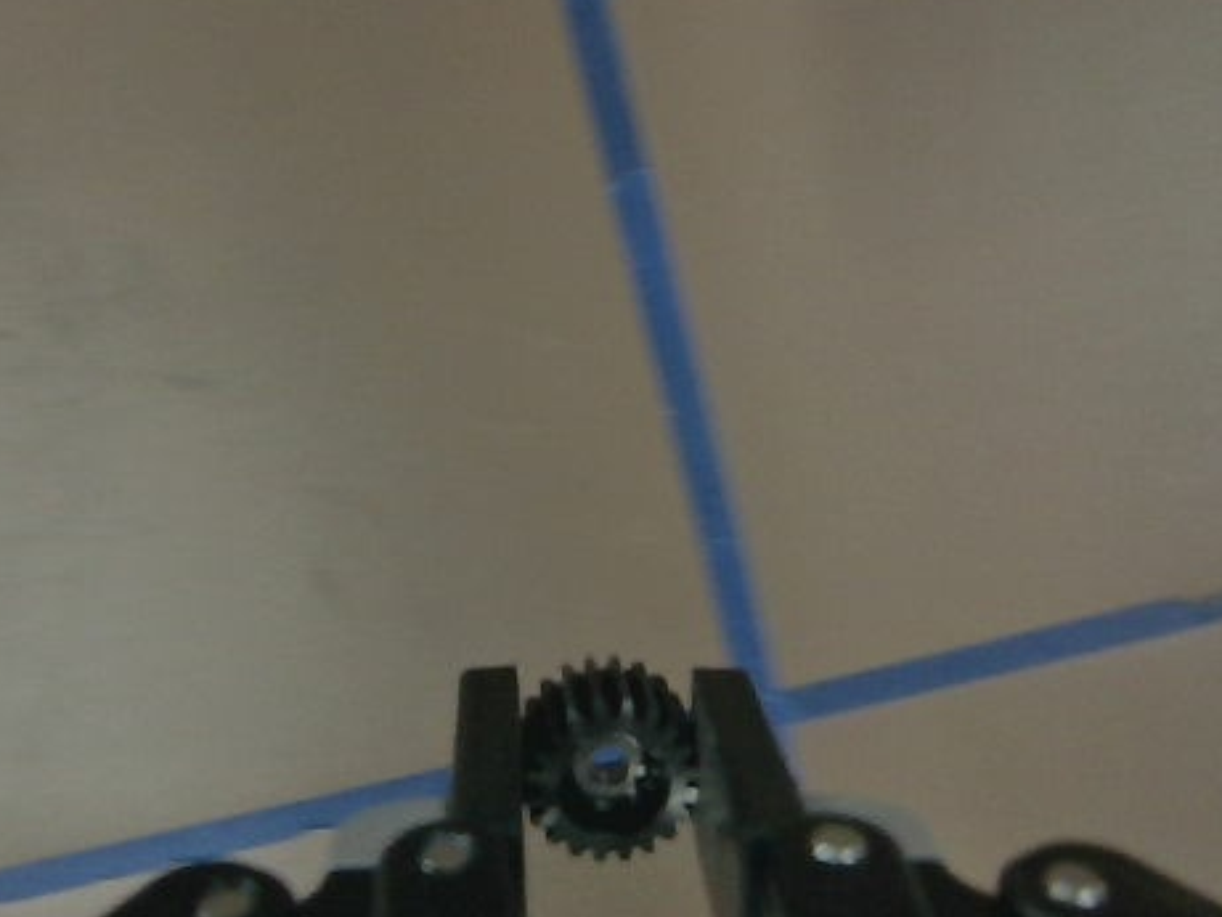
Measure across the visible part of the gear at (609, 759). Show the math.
True span ~ 2.1 cm
Endpoints: (609, 661), (609, 852)
Span in the image = 852 - 661 = 191 px
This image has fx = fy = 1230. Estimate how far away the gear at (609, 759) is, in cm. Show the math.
Distance = focal length * true span / span in the image = 1230 * 2.1 / 191 = 13.5 cm
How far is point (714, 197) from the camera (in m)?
0.275
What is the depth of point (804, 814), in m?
0.116
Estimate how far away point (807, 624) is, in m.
0.300
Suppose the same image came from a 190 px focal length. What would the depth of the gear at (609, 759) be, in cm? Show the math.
Distance = focal length * true span / span in the image = 190 * 2.1 / 191 = 2.1 cm
